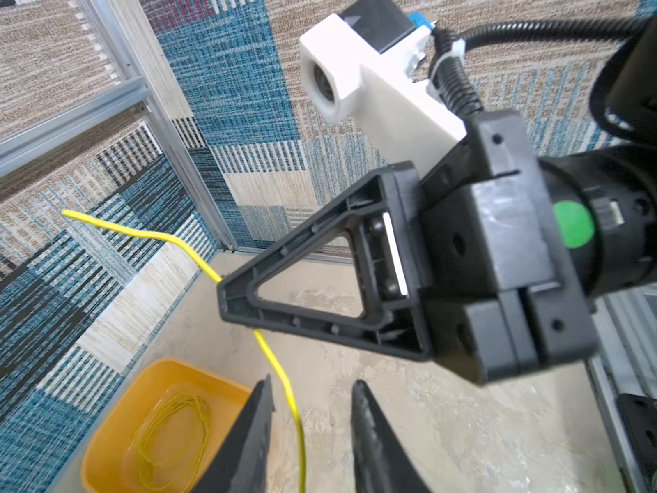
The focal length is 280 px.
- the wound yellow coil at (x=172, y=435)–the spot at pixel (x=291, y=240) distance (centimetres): 47.2
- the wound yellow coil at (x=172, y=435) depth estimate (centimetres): 41.9
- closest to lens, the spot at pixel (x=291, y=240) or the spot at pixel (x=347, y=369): spot at pixel (x=291, y=240)
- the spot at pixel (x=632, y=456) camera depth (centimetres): 33.2
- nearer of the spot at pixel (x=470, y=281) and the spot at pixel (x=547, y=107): spot at pixel (x=470, y=281)
